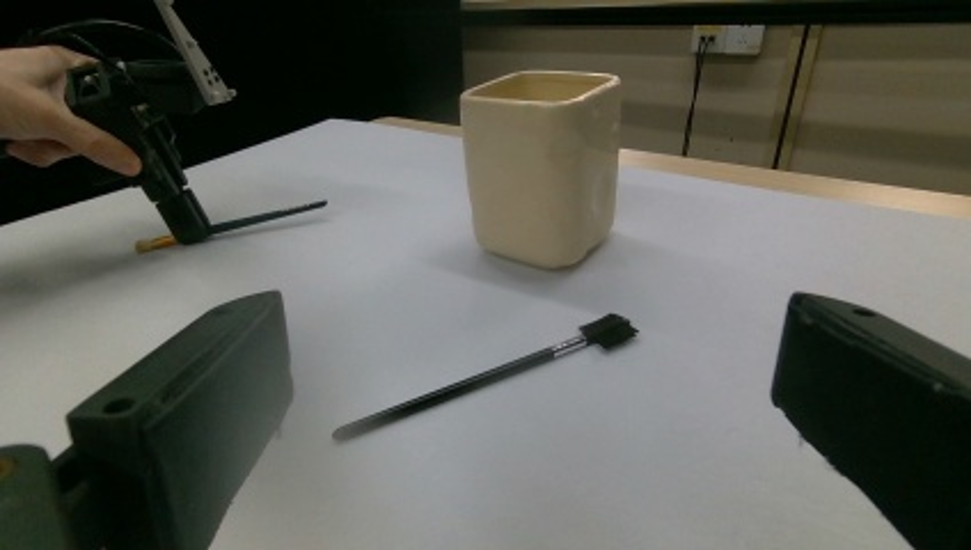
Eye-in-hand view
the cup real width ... 98 mm
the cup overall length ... 137 mm
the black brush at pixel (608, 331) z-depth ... 270 mm
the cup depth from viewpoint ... 272 mm
